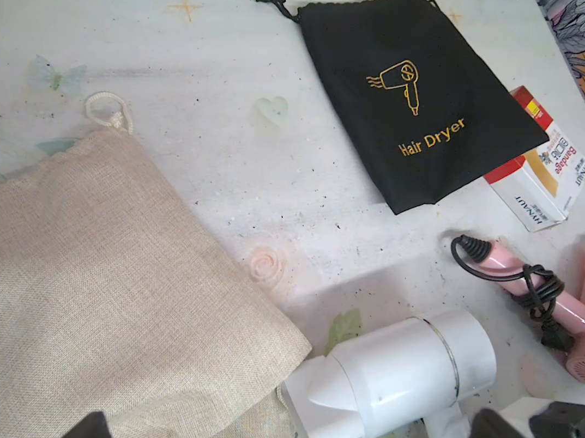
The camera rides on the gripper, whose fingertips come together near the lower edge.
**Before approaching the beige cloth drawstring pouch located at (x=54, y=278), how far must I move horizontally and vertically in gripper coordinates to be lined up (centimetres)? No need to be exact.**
left by 18, then down by 7

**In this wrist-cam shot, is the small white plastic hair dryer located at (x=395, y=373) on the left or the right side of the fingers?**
right

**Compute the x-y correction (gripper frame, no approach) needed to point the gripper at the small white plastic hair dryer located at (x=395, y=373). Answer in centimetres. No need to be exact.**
right by 8, then down by 13

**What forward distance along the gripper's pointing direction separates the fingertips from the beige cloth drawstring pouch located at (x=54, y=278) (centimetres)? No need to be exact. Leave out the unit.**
17

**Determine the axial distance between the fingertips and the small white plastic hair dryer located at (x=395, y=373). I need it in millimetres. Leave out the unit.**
142

